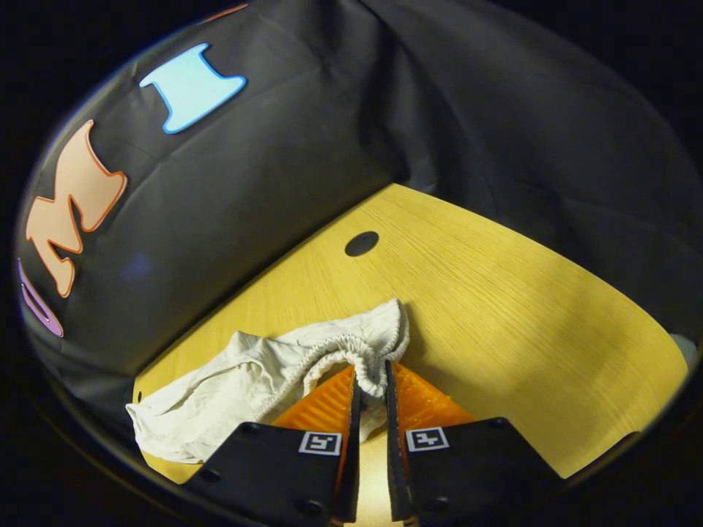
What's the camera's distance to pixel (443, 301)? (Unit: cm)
21.1
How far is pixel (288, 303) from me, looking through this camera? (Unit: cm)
32.6
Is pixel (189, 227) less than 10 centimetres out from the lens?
No.
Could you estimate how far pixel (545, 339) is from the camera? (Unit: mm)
129
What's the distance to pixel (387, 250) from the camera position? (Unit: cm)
30.9
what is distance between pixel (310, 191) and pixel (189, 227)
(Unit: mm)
222
